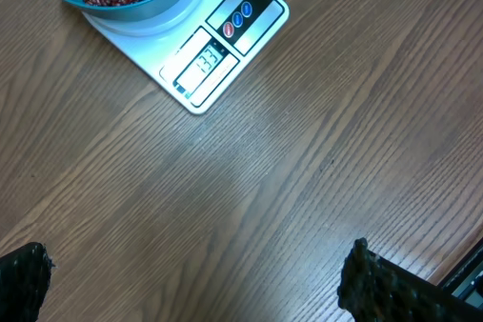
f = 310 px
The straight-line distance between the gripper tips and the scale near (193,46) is 26.6 cm.
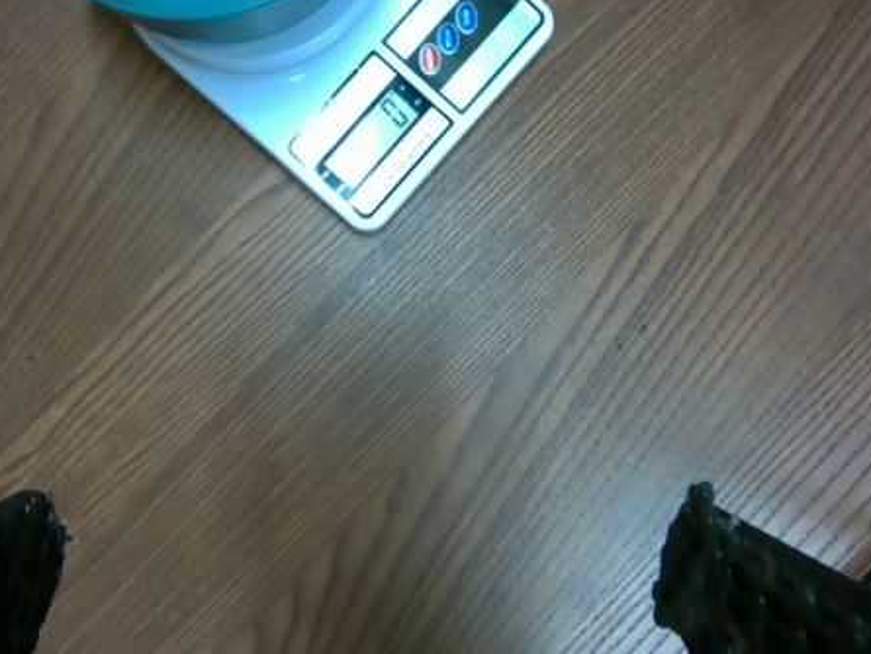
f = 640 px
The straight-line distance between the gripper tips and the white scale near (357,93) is 26.9 cm.
